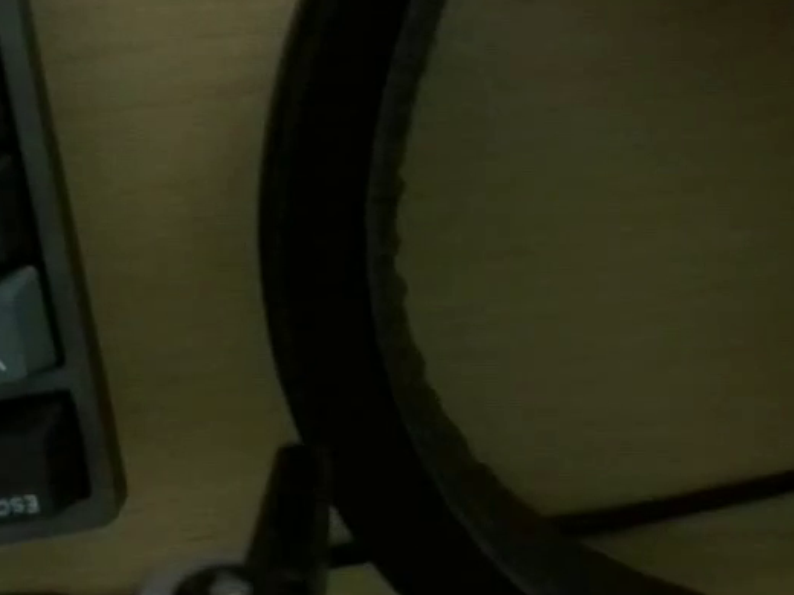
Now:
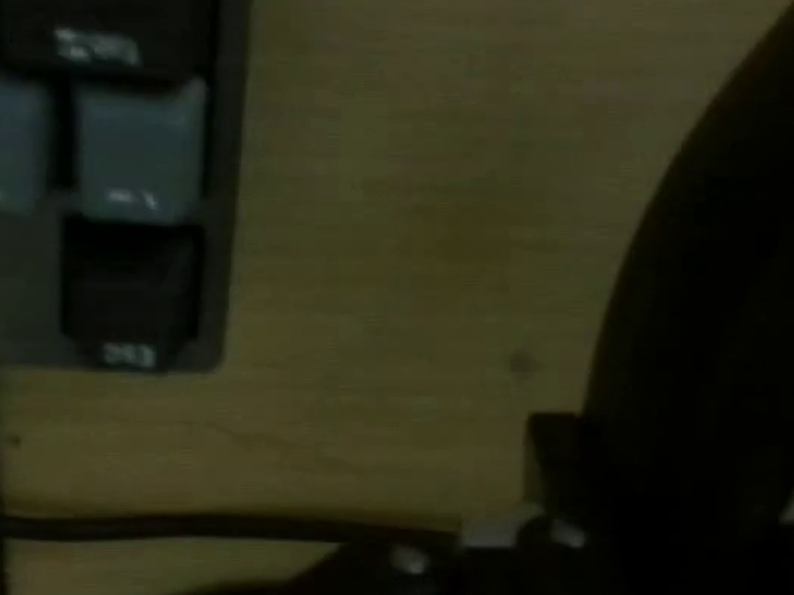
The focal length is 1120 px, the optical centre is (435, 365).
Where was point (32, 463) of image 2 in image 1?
out of view
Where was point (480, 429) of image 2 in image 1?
hidden
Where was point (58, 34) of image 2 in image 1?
out of view
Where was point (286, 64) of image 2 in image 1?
[132, 265]
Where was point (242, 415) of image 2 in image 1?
hidden
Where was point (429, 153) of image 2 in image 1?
hidden
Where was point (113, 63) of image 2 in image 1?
out of view
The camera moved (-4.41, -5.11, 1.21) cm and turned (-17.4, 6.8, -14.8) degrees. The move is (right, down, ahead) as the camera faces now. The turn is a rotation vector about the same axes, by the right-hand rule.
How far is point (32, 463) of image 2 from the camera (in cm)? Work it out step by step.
In image 1: out of view, so can't triangulate
Estimated depth ≈ 21.9 cm
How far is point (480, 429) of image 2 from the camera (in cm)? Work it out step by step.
In image 1: hidden, so can't triangulate
Estimated depth ≈ 23.4 cm
